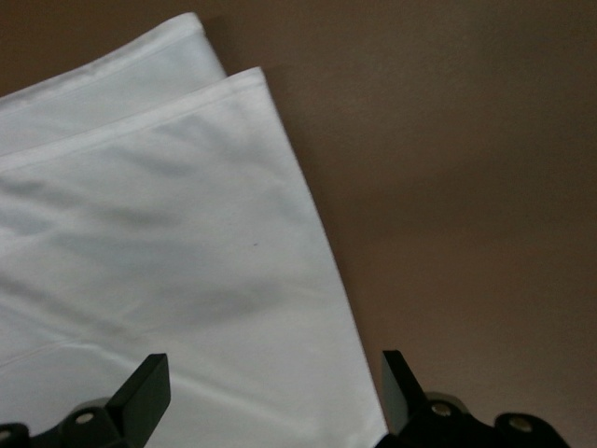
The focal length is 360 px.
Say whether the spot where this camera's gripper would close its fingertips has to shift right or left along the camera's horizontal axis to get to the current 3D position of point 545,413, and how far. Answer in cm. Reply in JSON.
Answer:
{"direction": "right", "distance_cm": 18.5}

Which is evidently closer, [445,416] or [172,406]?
[445,416]

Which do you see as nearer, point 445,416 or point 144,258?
point 445,416

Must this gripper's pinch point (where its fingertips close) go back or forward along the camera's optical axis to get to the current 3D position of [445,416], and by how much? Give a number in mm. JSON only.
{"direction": "back", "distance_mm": 64}

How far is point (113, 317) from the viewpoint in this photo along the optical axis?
0.256m

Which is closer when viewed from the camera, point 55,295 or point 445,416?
point 445,416

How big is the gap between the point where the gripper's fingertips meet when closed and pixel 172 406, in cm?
14.7

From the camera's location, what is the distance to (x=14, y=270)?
257mm

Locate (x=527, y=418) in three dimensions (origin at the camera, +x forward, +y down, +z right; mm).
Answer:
(97, 52, 61)

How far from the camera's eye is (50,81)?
0.219 meters

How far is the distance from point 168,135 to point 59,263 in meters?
0.126

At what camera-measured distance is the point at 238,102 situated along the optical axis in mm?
209

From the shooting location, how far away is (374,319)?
240 millimetres

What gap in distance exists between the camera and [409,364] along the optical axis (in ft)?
0.813

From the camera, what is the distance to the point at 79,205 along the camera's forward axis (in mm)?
236

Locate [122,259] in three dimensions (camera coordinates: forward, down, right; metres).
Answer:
(0.241, 0.023, -0.119)

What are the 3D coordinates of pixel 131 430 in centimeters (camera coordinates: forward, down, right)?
(11.4, 6.5, -5.4)

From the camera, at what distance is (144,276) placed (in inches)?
9.52

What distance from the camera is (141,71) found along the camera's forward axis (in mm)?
209

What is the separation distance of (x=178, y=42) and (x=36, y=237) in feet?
0.545

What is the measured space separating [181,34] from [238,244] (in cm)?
12.6

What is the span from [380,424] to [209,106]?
0.242 m

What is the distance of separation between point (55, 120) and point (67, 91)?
0.067ft

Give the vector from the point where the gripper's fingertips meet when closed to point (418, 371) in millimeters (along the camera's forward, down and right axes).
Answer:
(85, 41, 92)

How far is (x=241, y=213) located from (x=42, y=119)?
0.139m
